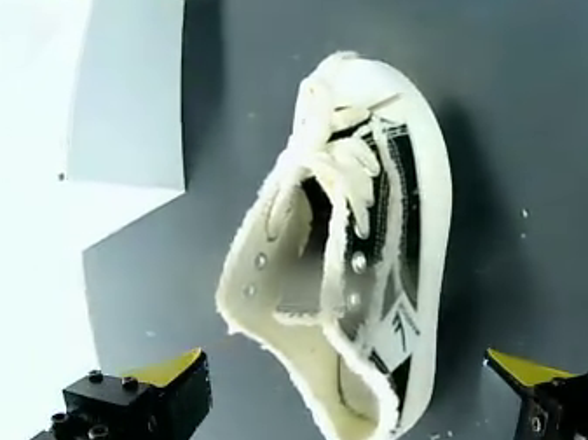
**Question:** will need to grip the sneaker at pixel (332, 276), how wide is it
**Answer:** Approx. 0.123 m.

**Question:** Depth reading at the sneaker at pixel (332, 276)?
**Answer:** Approx. 0.159 m.

